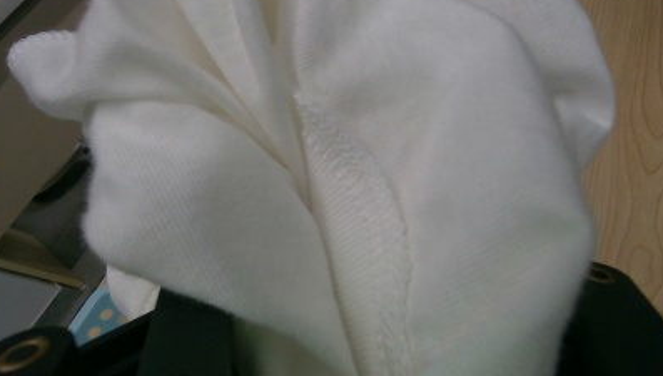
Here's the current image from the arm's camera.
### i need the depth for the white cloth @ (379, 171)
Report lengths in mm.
Around 72 mm.

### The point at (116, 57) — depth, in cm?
Approximately 6.8 cm.

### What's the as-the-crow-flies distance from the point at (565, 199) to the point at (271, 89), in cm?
I get 5.7 cm.

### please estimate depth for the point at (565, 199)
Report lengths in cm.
Roughly 6.0 cm.

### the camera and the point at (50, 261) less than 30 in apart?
nope

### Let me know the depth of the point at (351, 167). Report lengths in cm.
Approximately 7.3 cm.

